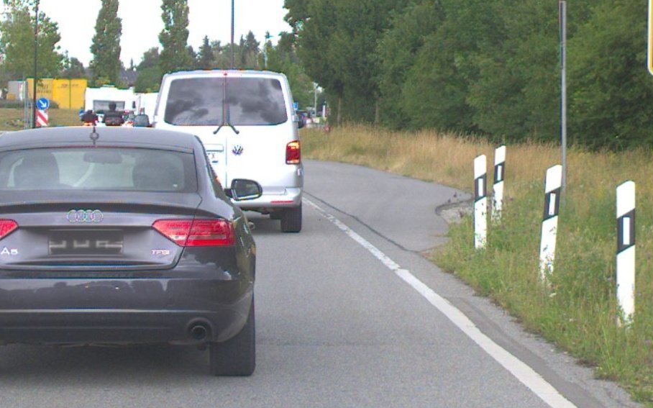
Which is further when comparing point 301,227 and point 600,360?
point 301,227

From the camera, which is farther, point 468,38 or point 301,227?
point 468,38

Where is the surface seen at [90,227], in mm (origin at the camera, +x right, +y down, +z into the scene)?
(-1213, 119, 12706)

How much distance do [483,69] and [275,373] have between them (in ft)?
206

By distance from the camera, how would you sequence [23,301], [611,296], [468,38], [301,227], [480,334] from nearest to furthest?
1. [23,301]
2. [480,334]
3. [611,296]
4. [301,227]
5. [468,38]

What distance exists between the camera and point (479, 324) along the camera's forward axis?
17.5 metres

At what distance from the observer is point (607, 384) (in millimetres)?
13737

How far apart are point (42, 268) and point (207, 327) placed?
0.91 metres

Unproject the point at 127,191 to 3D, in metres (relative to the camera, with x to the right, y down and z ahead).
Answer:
(-1.05, -0.06, 12.93)

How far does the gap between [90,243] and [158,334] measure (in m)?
0.61

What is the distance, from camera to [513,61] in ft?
238

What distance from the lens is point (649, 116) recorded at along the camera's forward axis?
203ft

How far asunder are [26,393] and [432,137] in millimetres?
59489

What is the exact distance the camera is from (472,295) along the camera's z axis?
65.6ft

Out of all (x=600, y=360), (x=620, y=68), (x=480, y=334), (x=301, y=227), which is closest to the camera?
(x=600, y=360)

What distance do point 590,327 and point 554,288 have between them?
365 cm

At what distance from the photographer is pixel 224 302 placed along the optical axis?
41.8 ft

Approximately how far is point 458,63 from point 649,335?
204 ft

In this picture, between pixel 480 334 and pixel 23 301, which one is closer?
pixel 23 301

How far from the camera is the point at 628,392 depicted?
13320mm

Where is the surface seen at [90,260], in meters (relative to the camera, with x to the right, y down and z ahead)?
(-1.21, 0.29, 12.69)

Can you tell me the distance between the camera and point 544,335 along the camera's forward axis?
16.8m

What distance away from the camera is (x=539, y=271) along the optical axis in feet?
68.4
